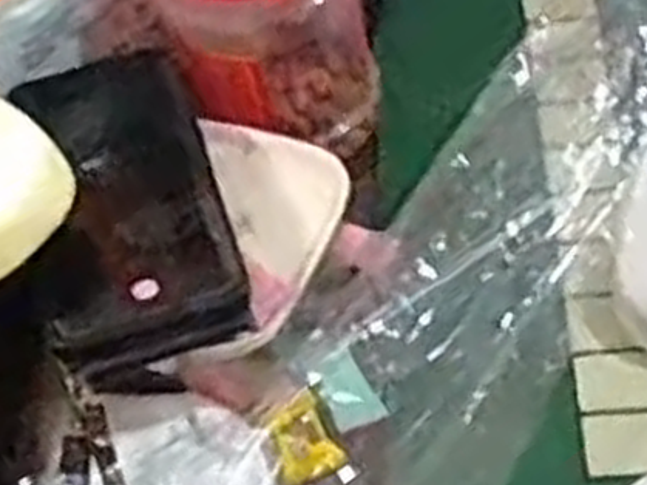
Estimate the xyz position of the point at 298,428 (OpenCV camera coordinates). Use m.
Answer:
(-0.010, 0.078, 0.512)

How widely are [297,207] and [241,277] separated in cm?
5.5

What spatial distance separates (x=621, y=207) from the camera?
54.4cm

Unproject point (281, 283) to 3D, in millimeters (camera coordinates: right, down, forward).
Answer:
(-16, 17, 493)

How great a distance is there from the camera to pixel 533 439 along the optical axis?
468 millimetres

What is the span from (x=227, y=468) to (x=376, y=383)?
2.85 inches

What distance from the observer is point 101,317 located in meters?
0.470

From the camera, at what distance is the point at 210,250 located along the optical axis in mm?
485

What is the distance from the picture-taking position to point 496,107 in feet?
1.944

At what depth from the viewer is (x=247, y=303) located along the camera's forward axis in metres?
0.478

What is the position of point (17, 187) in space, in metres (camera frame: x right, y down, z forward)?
(-0.112, -0.020, 0.471)

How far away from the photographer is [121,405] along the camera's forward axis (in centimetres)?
53.6

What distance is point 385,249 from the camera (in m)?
0.567

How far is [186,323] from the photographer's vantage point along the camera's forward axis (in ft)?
1.551
